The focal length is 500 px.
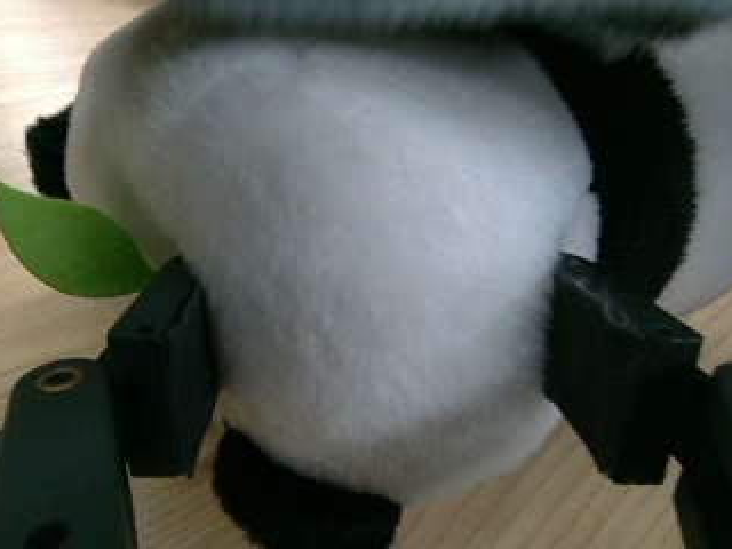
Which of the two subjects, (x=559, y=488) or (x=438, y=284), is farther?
(x=559, y=488)

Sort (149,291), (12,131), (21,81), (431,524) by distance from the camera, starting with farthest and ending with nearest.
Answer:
(21,81)
(12,131)
(431,524)
(149,291)

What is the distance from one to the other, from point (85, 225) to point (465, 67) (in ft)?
0.287

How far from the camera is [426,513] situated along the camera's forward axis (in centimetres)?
15.1

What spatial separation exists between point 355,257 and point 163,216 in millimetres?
39

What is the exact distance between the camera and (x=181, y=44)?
0.090m

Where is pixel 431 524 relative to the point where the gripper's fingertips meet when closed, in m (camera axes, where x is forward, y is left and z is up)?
(0.037, -0.019, -0.072)

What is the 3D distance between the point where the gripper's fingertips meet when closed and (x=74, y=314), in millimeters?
107

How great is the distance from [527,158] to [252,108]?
0.052 meters

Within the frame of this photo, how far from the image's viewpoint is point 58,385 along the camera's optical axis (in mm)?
64

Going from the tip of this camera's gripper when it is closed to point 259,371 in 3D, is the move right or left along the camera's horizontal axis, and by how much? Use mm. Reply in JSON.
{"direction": "left", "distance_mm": 20}

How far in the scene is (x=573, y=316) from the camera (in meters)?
0.082

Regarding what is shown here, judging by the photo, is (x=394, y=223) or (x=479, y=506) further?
(x=479, y=506)

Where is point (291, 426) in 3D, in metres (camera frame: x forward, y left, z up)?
(0.091, 0.014, -0.028)

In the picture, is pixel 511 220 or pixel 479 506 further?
pixel 479 506

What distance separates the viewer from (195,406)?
0.074 m

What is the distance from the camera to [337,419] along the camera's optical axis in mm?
89

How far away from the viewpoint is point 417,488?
97mm

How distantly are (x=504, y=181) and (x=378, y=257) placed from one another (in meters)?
0.029

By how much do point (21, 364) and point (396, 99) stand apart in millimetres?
133

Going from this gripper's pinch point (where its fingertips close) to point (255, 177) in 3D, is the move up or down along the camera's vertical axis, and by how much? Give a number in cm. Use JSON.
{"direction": "up", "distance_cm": 1.9}

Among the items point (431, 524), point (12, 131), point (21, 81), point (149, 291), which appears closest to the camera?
point (149, 291)

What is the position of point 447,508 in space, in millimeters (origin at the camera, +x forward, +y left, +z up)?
(154, -24, -72)

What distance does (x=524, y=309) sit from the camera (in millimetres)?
85

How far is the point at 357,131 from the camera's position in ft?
0.289

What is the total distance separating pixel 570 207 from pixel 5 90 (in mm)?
246

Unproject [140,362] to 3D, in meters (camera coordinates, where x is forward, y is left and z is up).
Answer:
(0.064, 0.030, -0.012)
